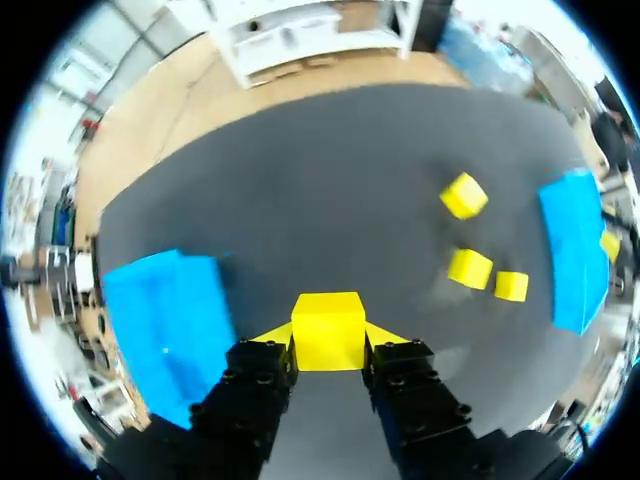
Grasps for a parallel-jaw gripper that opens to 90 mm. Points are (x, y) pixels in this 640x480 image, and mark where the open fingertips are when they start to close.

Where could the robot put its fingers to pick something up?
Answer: [[449, 176], [469, 221]]

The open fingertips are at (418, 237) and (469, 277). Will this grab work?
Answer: No

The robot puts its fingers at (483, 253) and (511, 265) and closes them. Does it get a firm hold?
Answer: No

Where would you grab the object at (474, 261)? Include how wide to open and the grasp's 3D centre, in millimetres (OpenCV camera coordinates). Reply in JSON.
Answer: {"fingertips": [[451, 303], [481, 240]], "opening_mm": 77, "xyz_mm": [147, 29, 187]}

